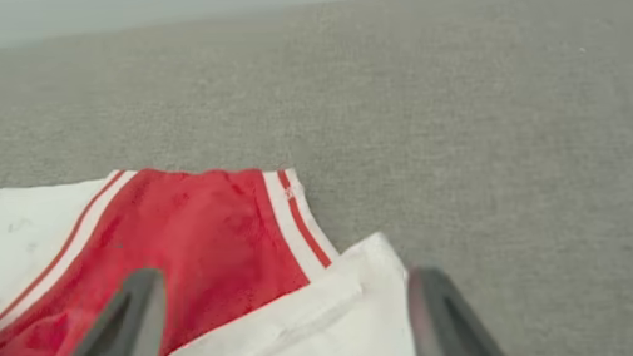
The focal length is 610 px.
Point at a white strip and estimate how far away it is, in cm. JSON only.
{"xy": [108, 197], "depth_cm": 29.0}
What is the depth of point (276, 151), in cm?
30.5
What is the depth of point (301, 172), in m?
0.290
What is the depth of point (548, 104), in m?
0.292
